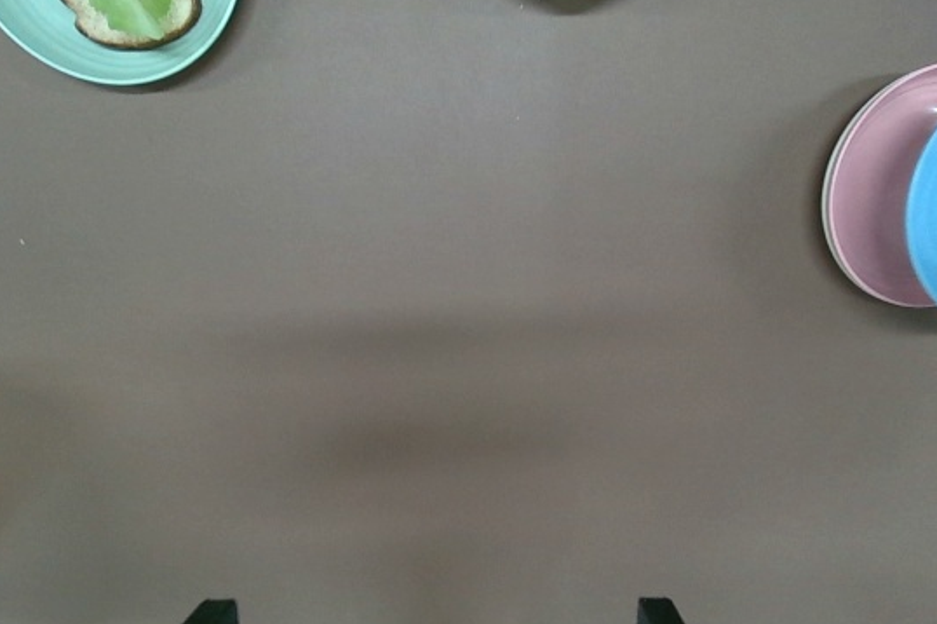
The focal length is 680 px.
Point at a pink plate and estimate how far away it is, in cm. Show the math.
Pixel: (878, 150)
Edges: (865, 290), (930, 67)
Size in the image = √((930 - 865)² + (290 - 67)²) = 232 px
Real size ≈ 18.0 cm
Distance = focal length × real size / size in the image = 680 × 18.0 / 232 = 52.8 cm
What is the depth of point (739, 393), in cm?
62.0
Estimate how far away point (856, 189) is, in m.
0.563
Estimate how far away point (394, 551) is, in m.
0.645
